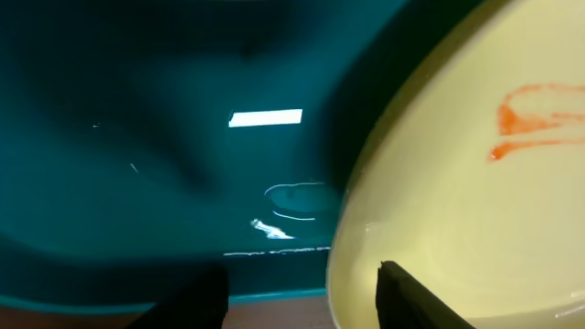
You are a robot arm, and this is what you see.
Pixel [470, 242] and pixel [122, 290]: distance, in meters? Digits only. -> 0.128
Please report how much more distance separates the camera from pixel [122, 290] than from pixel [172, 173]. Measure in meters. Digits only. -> 0.024
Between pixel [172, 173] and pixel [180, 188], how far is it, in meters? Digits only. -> 0.006
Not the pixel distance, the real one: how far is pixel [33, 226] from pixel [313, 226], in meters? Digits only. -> 0.093
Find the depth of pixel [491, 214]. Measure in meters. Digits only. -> 0.106
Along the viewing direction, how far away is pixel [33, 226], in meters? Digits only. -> 0.107
